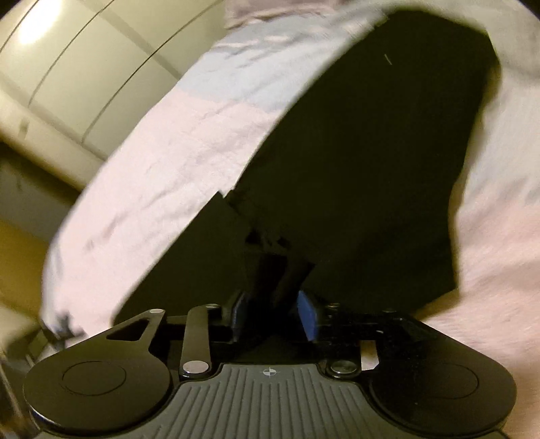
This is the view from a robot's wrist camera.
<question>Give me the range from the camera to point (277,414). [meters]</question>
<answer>0.040 metres</answer>
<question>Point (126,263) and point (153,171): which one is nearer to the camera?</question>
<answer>point (126,263)</answer>
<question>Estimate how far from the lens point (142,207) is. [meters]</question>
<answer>0.388 metres</answer>
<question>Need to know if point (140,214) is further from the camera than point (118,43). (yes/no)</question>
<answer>no</answer>
